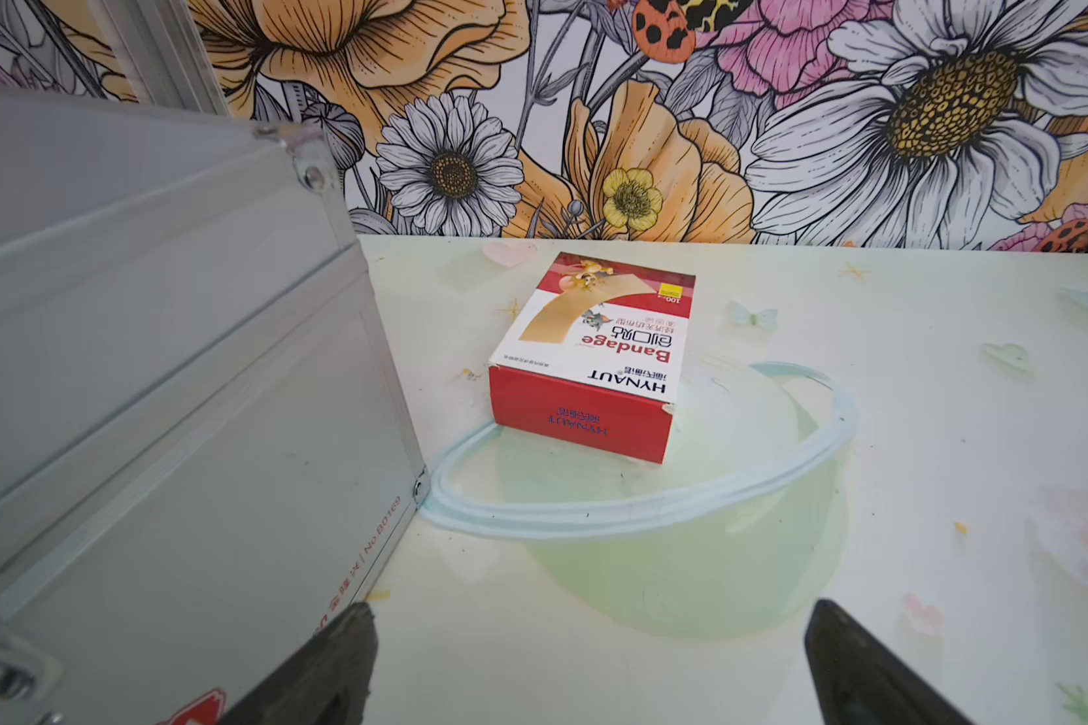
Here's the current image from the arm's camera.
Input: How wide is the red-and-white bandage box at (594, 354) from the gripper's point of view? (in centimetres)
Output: 10.1 centimetres.
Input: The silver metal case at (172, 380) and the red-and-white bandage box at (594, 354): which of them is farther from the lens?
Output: The red-and-white bandage box.
